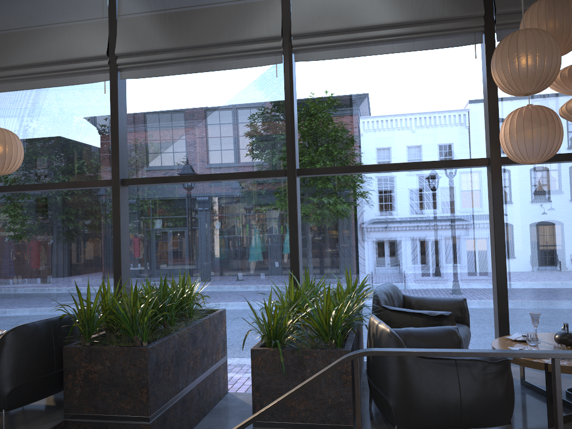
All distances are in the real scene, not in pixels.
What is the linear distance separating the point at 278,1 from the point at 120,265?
343cm

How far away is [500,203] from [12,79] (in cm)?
578

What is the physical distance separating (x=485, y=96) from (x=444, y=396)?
3309mm

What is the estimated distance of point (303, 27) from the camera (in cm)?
530

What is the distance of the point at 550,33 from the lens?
378 centimetres

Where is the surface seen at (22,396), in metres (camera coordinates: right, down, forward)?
(-1.90, 1.31, 3.57)

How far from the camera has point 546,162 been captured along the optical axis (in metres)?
4.88

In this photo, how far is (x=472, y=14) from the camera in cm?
496

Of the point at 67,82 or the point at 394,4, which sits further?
the point at 67,82

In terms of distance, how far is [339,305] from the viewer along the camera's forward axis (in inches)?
140

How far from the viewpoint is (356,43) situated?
17.2ft

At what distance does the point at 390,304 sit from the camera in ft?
15.2

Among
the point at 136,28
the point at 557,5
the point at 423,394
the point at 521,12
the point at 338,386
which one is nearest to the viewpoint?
the point at 423,394

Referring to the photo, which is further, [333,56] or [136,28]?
[136,28]

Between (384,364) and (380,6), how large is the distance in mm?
3768

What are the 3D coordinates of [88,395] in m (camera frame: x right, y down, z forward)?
(-1.48, 1.35, 3.71)

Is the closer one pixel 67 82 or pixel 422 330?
pixel 422 330

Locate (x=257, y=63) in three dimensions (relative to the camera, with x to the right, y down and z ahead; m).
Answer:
(-0.32, -1.67, 5.47)

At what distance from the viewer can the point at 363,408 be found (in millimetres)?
3759

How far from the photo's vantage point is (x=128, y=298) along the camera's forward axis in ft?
14.0

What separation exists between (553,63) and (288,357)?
2.74 m

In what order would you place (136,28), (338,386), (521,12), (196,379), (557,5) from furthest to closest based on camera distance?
(136,28) > (521,12) > (196,379) > (557,5) > (338,386)

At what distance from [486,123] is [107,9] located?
4.47m
